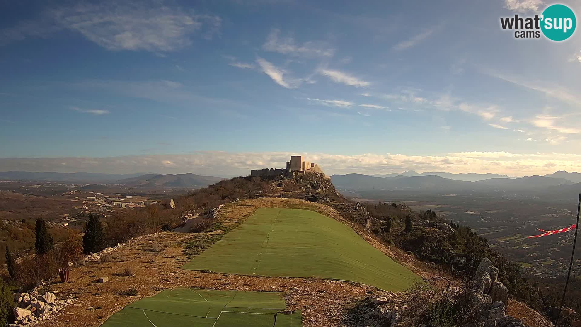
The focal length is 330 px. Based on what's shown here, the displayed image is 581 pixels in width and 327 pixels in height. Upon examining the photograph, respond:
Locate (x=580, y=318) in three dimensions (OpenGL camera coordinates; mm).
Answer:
(12400, -6643, -14039)

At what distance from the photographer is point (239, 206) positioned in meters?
33.2

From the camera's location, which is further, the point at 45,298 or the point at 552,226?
the point at 552,226

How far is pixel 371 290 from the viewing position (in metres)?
12.8

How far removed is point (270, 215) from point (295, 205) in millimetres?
7377

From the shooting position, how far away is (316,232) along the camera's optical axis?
76.4ft

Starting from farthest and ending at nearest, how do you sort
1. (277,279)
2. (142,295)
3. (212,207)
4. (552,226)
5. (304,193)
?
1. (552,226)
2. (304,193)
3. (212,207)
4. (277,279)
5. (142,295)

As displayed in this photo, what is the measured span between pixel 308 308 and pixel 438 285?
19.9 ft

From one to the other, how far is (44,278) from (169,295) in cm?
534

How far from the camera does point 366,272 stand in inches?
639

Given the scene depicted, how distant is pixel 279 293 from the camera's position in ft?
37.8

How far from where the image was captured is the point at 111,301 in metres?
9.83

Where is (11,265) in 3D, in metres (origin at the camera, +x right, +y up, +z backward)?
(-17.39, -6.34, -20.44)

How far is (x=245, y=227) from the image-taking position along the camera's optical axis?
23.5m

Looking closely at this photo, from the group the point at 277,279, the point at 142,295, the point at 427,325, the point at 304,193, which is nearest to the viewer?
the point at 427,325

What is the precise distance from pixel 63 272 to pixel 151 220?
1796cm

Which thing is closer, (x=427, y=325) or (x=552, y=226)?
(x=427, y=325)

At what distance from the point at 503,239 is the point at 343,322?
284 ft

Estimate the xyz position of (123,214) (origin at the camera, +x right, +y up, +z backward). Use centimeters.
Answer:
(-1904, -584, -3741)

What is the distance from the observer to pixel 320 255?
55.7ft

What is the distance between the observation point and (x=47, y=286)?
10.7m

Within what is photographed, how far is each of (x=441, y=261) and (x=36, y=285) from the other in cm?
3246
